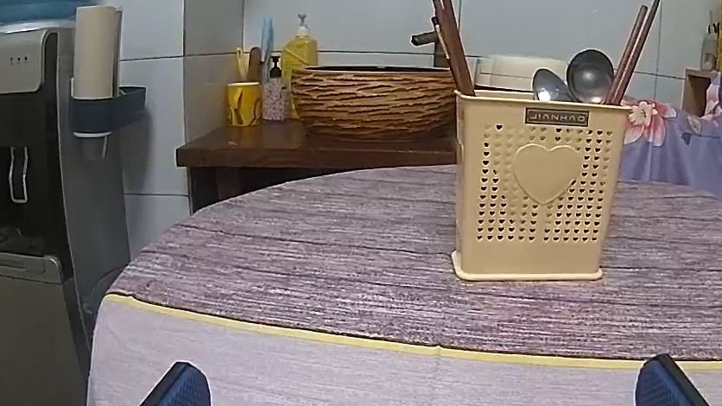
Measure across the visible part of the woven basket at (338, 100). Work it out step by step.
Real size ≈ 14.0 cm
Edges: (373, 67), (373, 138)
Size in the image = 138 − 67 = 71 px
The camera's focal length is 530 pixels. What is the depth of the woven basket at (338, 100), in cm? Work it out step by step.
Depth = focal length × real size ÷ size in the image = 530 × 14.0 ÷ 71 = 104.5 cm
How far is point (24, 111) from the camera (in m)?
0.721
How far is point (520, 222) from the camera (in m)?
0.438
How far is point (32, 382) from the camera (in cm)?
86.3
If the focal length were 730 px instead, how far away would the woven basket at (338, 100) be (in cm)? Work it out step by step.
Depth = focal length × real size ÷ size in the image = 730 × 14.0 ÷ 71 = 143.9 cm
